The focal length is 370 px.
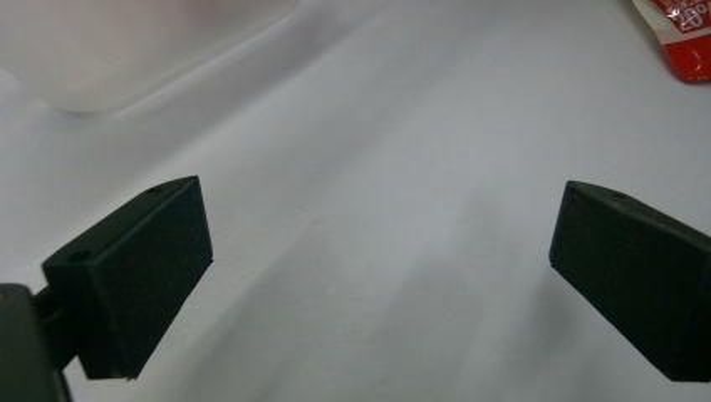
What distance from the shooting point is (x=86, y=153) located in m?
0.15

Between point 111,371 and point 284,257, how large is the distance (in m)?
0.07

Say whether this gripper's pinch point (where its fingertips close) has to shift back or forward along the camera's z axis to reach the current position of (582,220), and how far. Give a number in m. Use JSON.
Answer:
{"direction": "back", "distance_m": 0.032}

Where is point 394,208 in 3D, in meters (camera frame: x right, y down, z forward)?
(0.015, 0.003, 0.135)

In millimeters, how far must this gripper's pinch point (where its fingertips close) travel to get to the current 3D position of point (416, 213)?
26

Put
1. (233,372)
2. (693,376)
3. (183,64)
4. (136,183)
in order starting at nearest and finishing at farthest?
1. (693,376)
2. (233,372)
3. (136,183)
4. (183,64)

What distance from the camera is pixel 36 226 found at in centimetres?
13.7

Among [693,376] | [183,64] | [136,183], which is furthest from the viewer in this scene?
[183,64]

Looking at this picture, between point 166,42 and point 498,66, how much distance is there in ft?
0.49

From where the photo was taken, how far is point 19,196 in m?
0.14

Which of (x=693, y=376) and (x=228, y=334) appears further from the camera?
(x=228, y=334)

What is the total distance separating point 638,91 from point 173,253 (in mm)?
194

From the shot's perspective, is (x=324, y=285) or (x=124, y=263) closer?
(x=124, y=263)

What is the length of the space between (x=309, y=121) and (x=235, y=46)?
6.4 cm

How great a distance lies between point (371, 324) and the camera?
11.5 centimetres

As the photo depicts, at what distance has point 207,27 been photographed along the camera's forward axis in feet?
0.53

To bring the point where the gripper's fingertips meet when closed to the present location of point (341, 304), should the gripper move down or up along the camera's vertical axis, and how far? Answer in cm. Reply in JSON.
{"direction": "down", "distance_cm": 3.2}

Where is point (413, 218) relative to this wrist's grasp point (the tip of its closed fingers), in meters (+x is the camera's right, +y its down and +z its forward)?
(0.011, 0.004, 0.021)

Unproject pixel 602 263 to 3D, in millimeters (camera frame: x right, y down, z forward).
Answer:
(51, 13, 75)

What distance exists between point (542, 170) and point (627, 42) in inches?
3.77

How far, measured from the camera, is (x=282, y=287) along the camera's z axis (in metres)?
0.12

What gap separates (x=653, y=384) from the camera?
0.343 ft

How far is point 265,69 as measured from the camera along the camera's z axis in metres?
0.17

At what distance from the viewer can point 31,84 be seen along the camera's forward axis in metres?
0.14

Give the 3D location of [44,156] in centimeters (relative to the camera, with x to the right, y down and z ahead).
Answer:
(-13.2, -1.9, 15.3)

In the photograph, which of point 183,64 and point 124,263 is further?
point 183,64

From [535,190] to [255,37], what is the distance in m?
0.15
